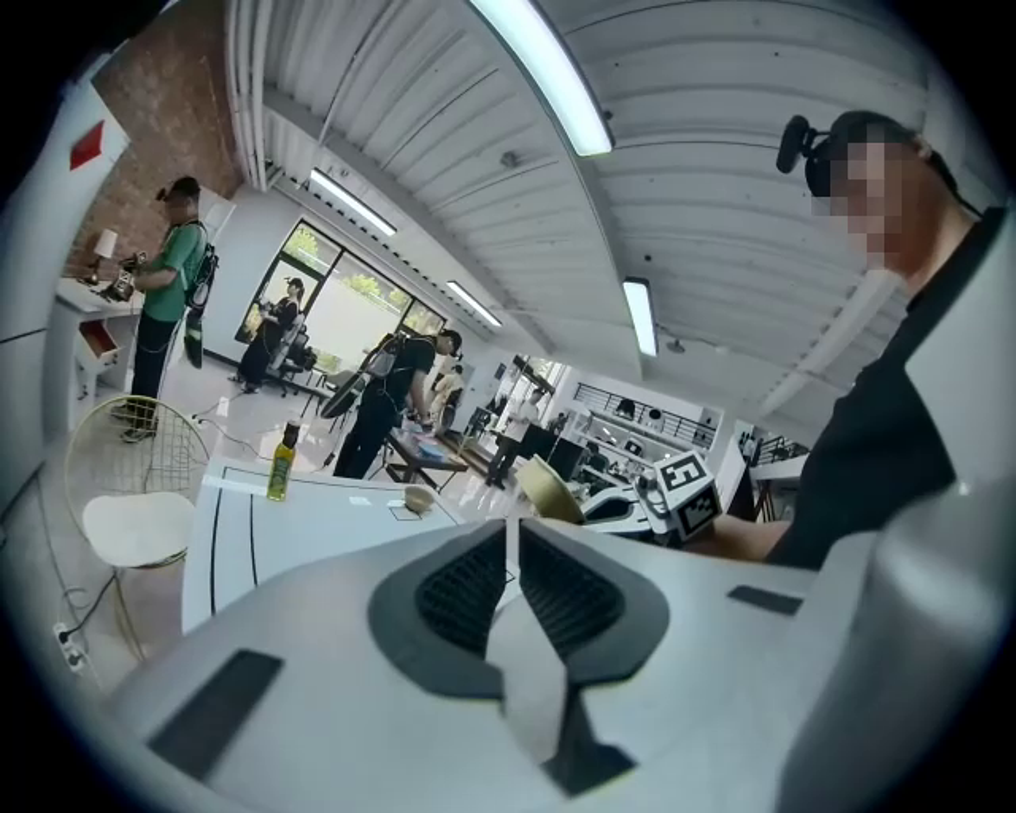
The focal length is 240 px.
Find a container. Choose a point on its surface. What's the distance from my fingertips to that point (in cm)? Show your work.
Where the fingertips would meet: pixel (526, 516), depth ≈ 11.0 cm
Container: pixel (543, 491), depth ≈ 29.4 cm
Ahead = object depth - fingertip depth = 29.4 - 11.0 = 18.4 cm
Right of the fingertips ≈ 3.5 cm
Down from the fingertips ≈ 5.6 cm
Distance = sqrt(ahead^2 + right^2 + down^2) = sqrt(18.4^2 + 3.5^2 + 5.6^2) = 19.5 cm
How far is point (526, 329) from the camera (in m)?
3.98
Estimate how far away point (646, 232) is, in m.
1.46
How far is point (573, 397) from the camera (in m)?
4.23
